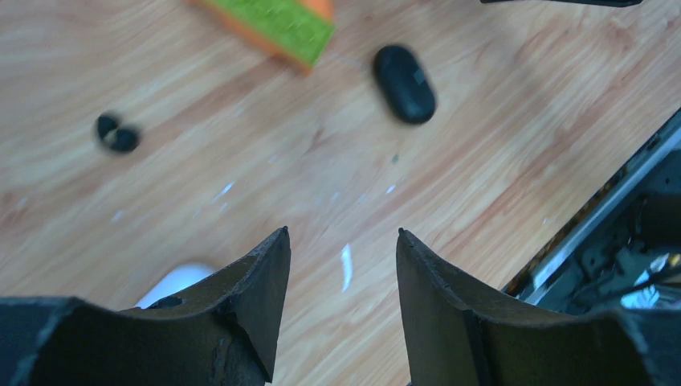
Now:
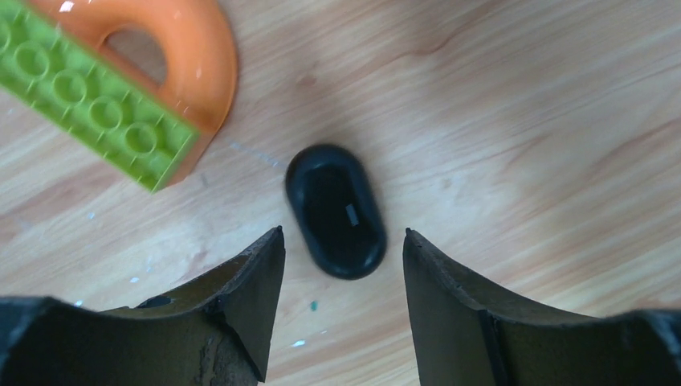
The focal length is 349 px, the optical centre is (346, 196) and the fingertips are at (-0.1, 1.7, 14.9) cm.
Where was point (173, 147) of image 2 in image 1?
[319, 40]
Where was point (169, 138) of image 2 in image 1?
[315, 35]
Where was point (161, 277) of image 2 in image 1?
[292, 154]
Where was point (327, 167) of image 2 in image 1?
[402, 51]
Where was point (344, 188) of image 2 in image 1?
[413, 62]
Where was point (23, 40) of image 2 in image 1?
out of view
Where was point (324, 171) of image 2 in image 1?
[399, 54]
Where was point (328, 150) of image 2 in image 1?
[395, 47]
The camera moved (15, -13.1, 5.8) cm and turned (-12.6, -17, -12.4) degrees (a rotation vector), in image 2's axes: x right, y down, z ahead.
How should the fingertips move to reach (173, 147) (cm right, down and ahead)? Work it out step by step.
Match in image 1: (319, 40)
Lens distortion: small
Corrected for the turn = (319, 40) rotated by (12.6, 17, 12.4) degrees = (478, -63)
Disparity in x = 478 − 173 = 305 px
Pixels from centre = 478 − 346 = 132 px
Depth = (focal length × move right − pixels from centre × move ahead) / disparity = (349 × 15 − 132 × 5.8) / 305 = (5235 − 765.6) / 305 = 4469.4 / 305 = 14.7 cm
Right of the camera = (x − centre x) × depth / focal length = (173 − 346) × 14.7 / 349 = -7.3 cm
Down from the camera = (y − centre y) × depth / focal length = (147 − 196) × 14.7 / 349 = -2.1 cm
From the fingertips = (right, down, depth) − fingertips = (-7.3, -2.1, 14.7) − (-0.1, 1.7, 14.9) = (-7.2, -3.8, -0.2) cm
Is that point where the fingertips would close? no
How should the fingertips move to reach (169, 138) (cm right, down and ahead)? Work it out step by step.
Match in image 1: (315, 35)
Lens distortion: small
Corrected for the turn = (315, 35) rotated by (12.6, 17, 12.4) degrees = (474, -70)
Disparity in x = 474 − 169 = 305 px
Pixels from centre = 474 − 346 = 128 px
Depth = (focal length × move right − pixels from centre × move ahead) / disparity = (349 × 15 − 128 × 5.8) / 305 = (5235 − 742.4) / 305 = 4492.6 / 305 = 14.7 cm
Right of the camera = (x − centre x) × depth / focal length = (169 − 346) × 14.7 / 349 = -7.5 cm
Down from the camera = (y − centre y) × depth / focal length = (138 − 196) × 14.7 / 349 = -2.4 cm
From the fingertips = (right, down, depth) − fingertips = (-7.5, -2.4, 14.7) − (-0.1, 1.7, 14.9) = (-7.4, -4.1, -0.2) cm
Is that point where the fingertips would close? no
